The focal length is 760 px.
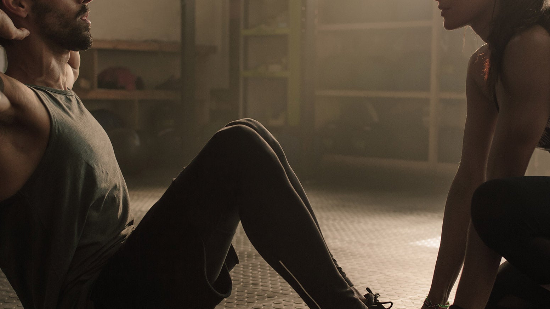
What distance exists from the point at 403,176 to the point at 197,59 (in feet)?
9.42

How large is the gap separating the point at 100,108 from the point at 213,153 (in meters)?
5.68

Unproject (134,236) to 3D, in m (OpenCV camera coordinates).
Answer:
(-0.27, 0.16, 1.46)

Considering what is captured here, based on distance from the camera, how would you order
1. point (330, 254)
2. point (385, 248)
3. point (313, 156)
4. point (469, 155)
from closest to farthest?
point (330, 254)
point (469, 155)
point (385, 248)
point (313, 156)

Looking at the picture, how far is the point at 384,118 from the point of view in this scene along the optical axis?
6522mm

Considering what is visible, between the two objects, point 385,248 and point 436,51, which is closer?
point 385,248

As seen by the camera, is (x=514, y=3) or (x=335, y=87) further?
(x=335, y=87)

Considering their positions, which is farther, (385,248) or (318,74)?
(318,74)

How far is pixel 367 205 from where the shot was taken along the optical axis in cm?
461

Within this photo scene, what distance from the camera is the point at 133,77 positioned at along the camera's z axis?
281 inches

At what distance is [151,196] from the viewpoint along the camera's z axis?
4.88 metres

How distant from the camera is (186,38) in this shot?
5715 mm

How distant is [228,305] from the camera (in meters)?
2.32

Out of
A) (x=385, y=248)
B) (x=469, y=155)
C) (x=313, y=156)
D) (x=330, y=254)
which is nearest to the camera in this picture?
(x=330, y=254)

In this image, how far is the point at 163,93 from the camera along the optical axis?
7.34m

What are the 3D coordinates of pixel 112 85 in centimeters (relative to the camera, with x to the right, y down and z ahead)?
(-147, -62, 695)

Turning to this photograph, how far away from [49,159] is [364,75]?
17.6 ft

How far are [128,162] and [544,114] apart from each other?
4615 millimetres

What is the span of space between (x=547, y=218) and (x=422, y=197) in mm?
3552

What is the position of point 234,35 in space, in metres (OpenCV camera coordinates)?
(-0.42, -1.24, 8.01)

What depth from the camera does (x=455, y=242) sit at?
172cm

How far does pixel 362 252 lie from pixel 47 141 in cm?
199

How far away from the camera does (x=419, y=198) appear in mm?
4918
